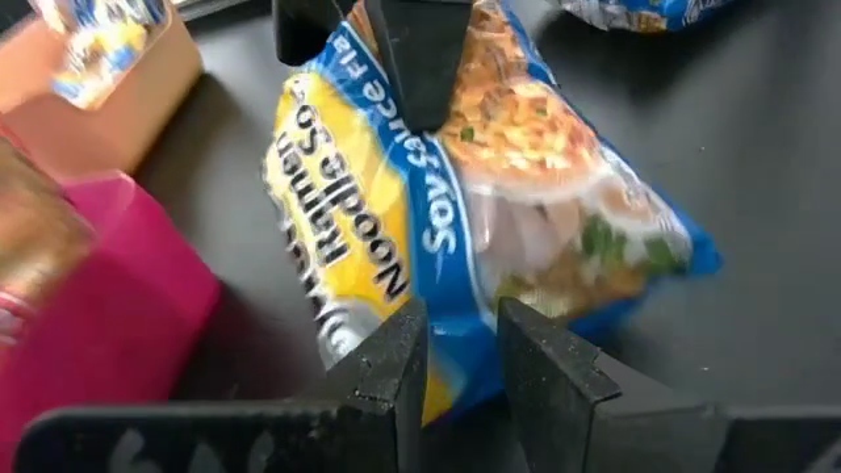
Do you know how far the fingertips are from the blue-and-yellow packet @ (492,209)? Around 2.8 centimeters to the blue-and-yellow packet @ (492,209).
